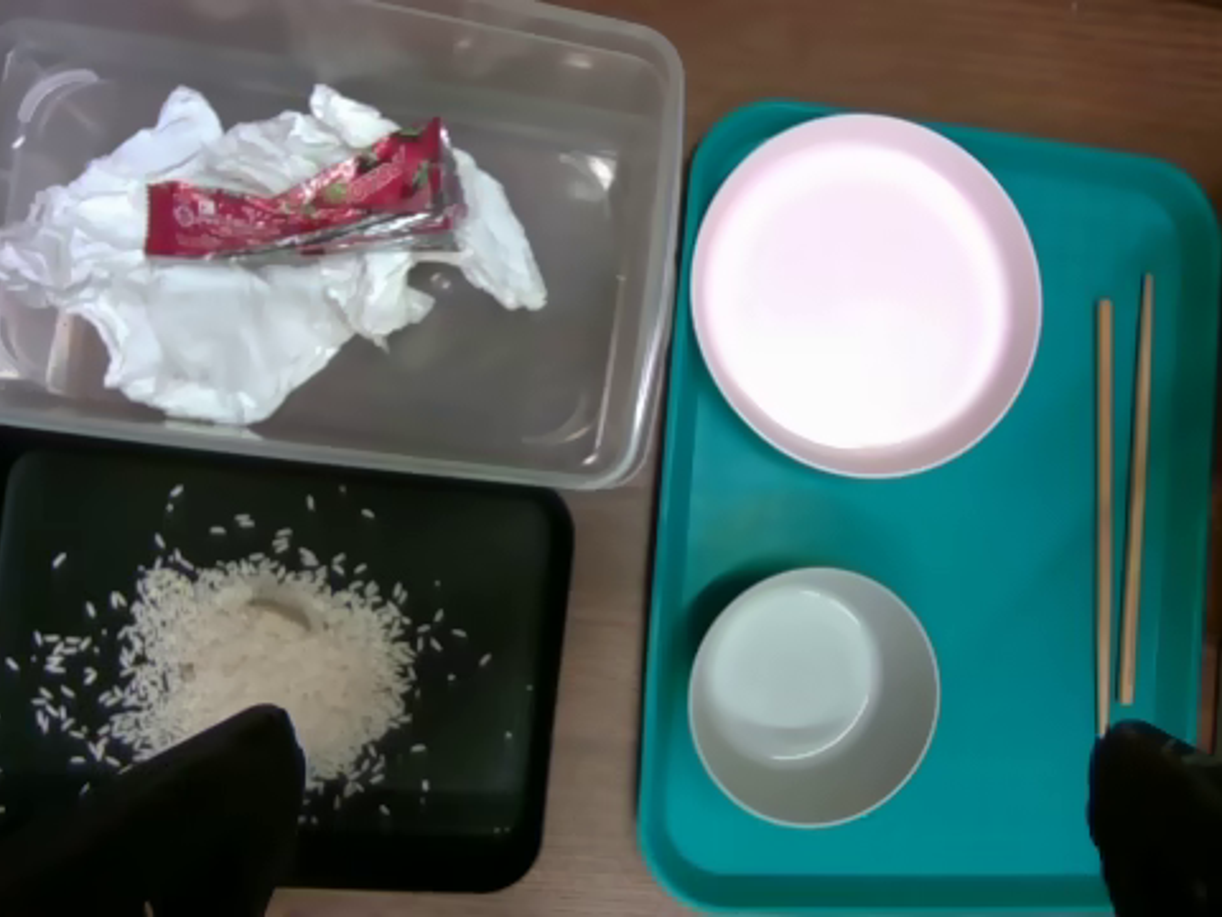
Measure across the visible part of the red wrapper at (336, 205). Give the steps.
Real size ≈ 13.3 cm
Endpoints: (145, 251), (455, 178)
Apparent size = √((455 - 145)² + (251 - 178)²) = 318 px
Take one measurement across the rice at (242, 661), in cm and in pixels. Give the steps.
Real size ≈ 12.6 cm
Endpoints: (133, 644), (407, 689)
Apparent size = √((407 - 133)² + (689 - 644)²) = 278 px
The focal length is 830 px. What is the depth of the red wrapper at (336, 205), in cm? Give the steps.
Distance = focal length · real size / apparent size = 830 · 13.3 / 318 = 34.7 cm
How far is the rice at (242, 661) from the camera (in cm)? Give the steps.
Distance = focal length · real size / apparent size = 830 · 12.6 / 278 = 37.6 cm
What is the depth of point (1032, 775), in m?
0.45
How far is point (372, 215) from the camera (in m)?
0.36
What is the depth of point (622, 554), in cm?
42.1
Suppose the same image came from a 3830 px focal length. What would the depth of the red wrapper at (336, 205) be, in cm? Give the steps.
Distance = focal length · real size / apparent size = 3830 · 13.3 / 318 = 160.2 cm
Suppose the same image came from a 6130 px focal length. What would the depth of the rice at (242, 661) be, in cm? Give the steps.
Distance = focal length · real size / apparent size = 6130 · 12.6 / 278 = 277.8 cm
